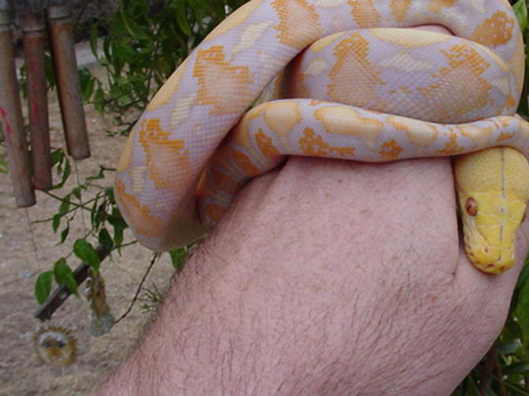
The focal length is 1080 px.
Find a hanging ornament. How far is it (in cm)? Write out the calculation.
Position in the image: (98, 306)
Edges: (93, 272), (102, 335)
Span in the image = sqrt((102 - 93)^2 + (335 - 272)^2) = 64 px
Physical span: about 6.3 cm
Depth = focal length * physical span / span in the image = 1080 * 6.3 / 64 = 106.3 cm
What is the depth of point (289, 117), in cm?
66.8
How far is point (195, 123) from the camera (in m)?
0.676
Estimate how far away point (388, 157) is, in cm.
66.0
